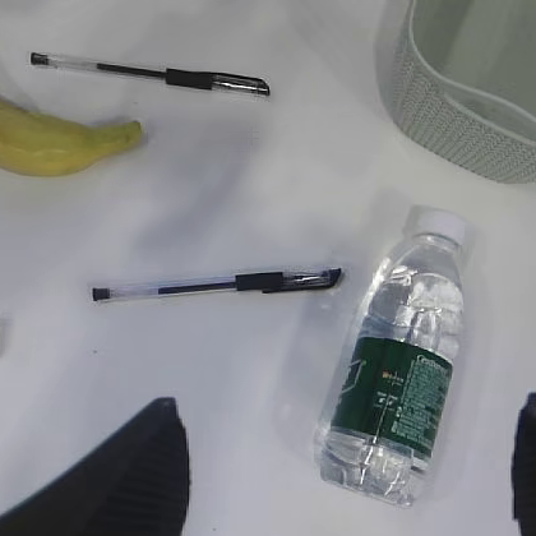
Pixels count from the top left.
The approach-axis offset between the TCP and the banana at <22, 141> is 26.6 centimetres.
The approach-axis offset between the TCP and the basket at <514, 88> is 39.8 centimetres.
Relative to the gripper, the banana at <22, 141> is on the left.
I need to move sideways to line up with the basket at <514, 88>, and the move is 13.6 centimetres to the right.
